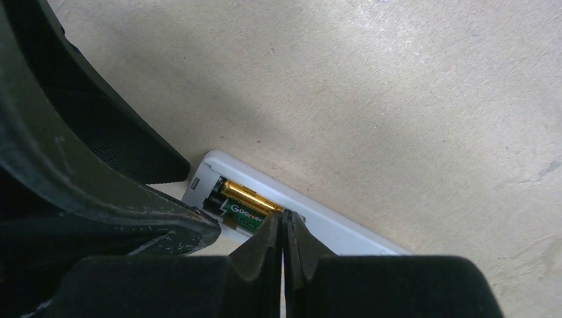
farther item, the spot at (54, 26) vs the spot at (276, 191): spot at (276, 191)
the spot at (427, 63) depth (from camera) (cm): 15.6
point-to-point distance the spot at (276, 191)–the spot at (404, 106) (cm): 8.6
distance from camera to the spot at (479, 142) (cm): 17.2
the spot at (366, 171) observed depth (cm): 17.0
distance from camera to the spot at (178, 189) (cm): 16.4
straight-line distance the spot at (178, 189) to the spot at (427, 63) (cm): 15.5
